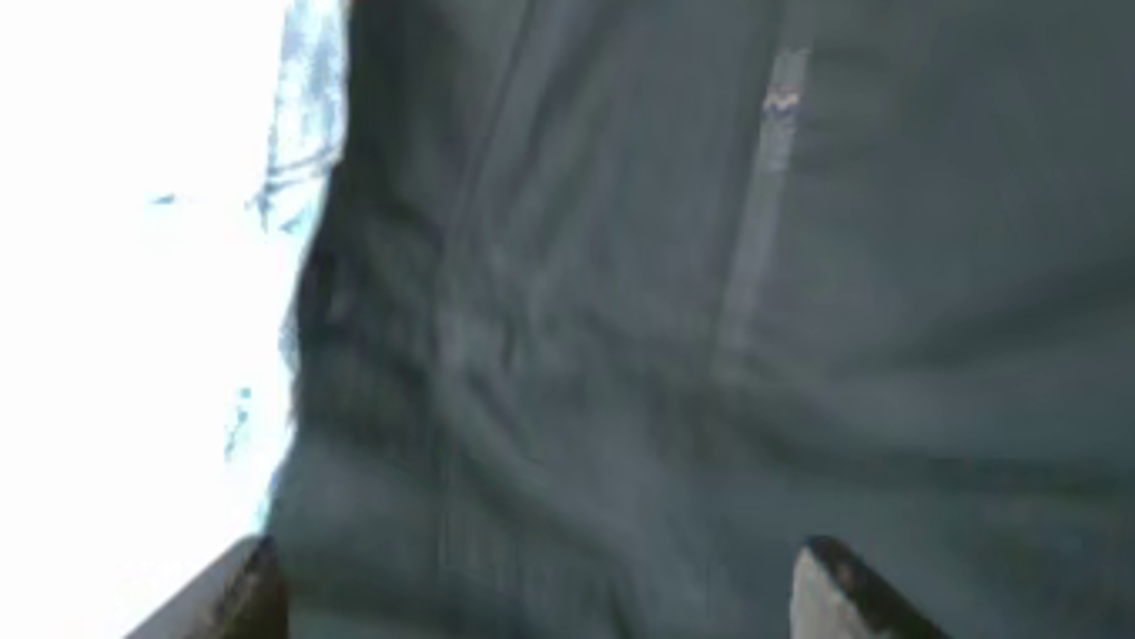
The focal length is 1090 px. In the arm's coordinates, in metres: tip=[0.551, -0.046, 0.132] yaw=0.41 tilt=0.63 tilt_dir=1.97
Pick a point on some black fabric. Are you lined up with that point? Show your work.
Black fabric: at (972, 199)
Going straight down, the gripper lands at: (538, 478)
Offset right in the picture ≈ 0.094 m
Offset up in the picture ≈ 0.059 m
Picture right, in the arm's axes = (cos(yaw), sin(yaw)) = (cos(0.41), sin(0.41)) = (0.917, 0.399)
Picture up, in the arm's axes = (-sin(yaw), cos(yaw)) = (-0.399, 0.917)
Move = offset right × picture right + offset up × picture up = 0.094 × (0.917, 0.399) + 0.059 × (-0.399, 0.917) = (0.063, 0.092) m
Goal = tip + move = (0.551, -0.046) + (0.063, 0.092) = (0.614, 0.046) m
Length of the move = √(0.063² + 0.092²) = 0.112 m
Lined up (within 0.02 m)? 0.112 ≥ 0.02, so no
